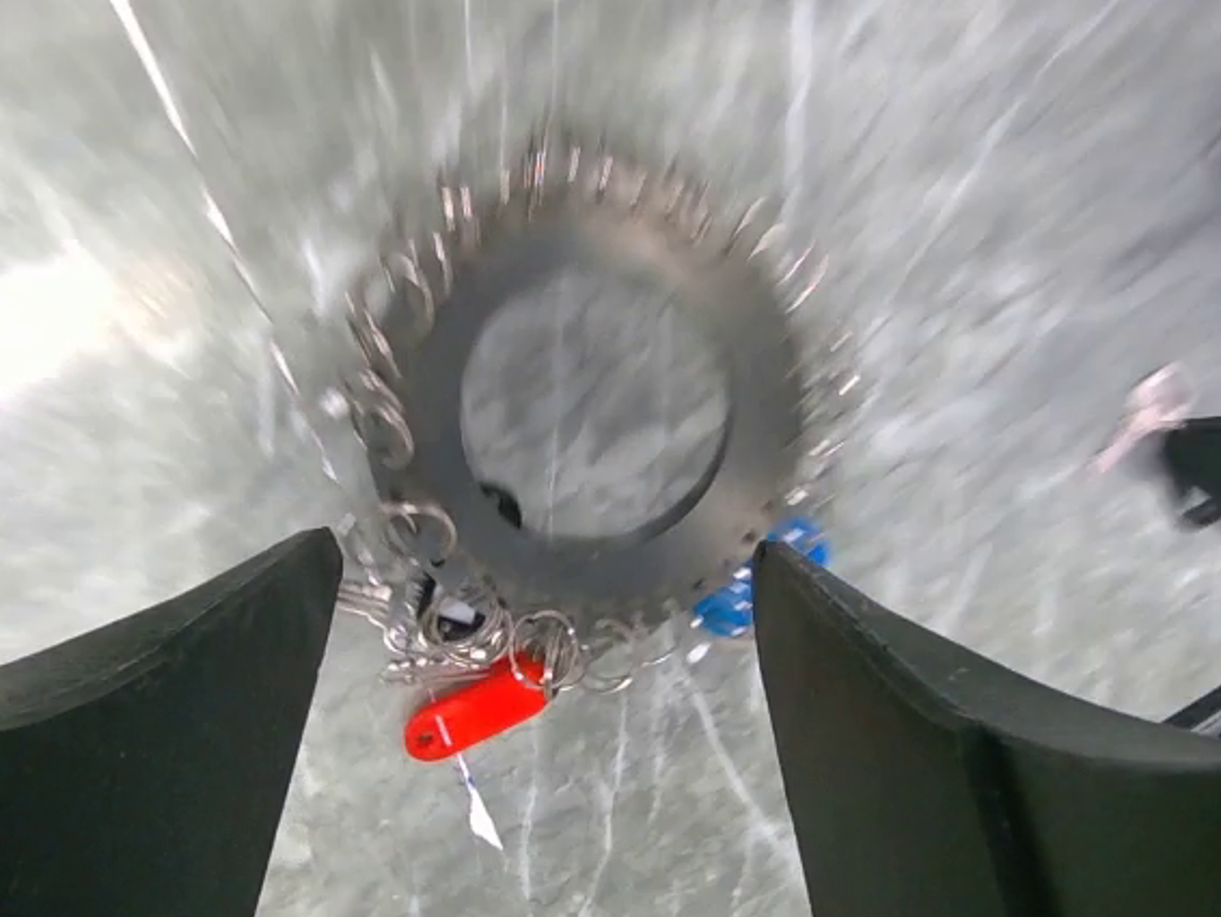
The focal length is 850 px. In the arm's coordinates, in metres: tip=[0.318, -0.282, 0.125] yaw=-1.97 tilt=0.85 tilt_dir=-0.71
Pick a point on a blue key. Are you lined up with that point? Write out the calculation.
Blue key: at (723, 613)
Spot straight below the gripper: (438, 483)
Offset right in the image ≈ 0.094 m
Offset up in the image ≈ -0.045 m
Image right, in the arm's axes = (cos(yaw), sin(yaw)) = (cos(-1.97), sin(-1.97)) = (-0.389, -0.921)
Image up, in the arm's axes = (-sin(yaw), cos(yaw)) = (0.921, -0.389)
Move = offset right · image right + offset up · image up = 0.094 · (-0.389, -0.921) + (-0.045) · (0.921, -0.389) = (-0.078, -0.069) m
Target = tip + move = (0.318, -0.282) + (-0.078, -0.069) = (0.240, -0.351) m
Length of the move = √((-0.078)² + (-0.069)²) = 0.104 m
Lined up (within 0.02 m)? 0.104 ≥ 0.02, so no
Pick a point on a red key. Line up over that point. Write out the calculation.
Red key: at (488, 706)
Spot straight below the gripper: (438, 483)
Offset right in the image ≈ 0.015 m
Offset up in the image ≈ -0.069 m
Image right, in the arm's axes = (cos(yaw), sin(yaw)) = (cos(-1.97), sin(-1.97)) = (-0.389, -0.921)
Image up, in the arm's axes = (-sin(yaw), cos(yaw)) = (0.921, -0.389)
Move = offset right · image right + offset up · image up = 0.015 · (-0.389, -0.921) + (-0.069) · (0.921, -0.389) = (-0.069, 0.013) m
Target = tip + move = (0.318, -0.282) + (-0.069, 0.013) = (0.249, -0.269) m
Length of the move = √((-0.069)² + 0.013²) = 0.070 m
Already lined up (within 0.02 m)? 0.070 ≥ 0.02, so no
